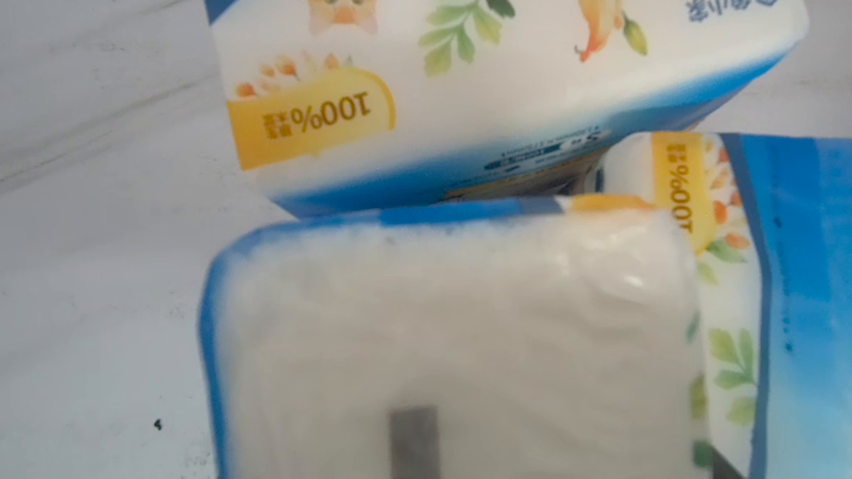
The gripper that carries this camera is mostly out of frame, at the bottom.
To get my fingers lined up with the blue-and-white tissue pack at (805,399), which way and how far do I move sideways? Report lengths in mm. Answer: Right by 66 mm.
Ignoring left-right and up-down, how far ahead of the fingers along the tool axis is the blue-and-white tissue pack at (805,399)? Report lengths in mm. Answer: 15 mm.
